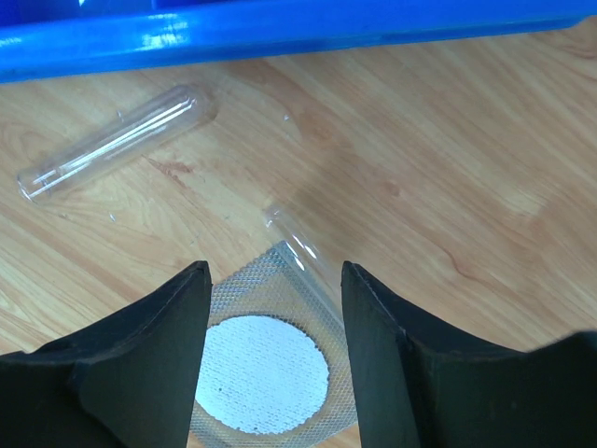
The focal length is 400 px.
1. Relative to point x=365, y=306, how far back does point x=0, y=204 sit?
102 millimeters
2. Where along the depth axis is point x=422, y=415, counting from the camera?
66 millimeters
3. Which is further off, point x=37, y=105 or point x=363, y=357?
point x=37, y=105
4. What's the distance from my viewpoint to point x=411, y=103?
191 millimeters
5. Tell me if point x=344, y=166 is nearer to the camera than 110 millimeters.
no
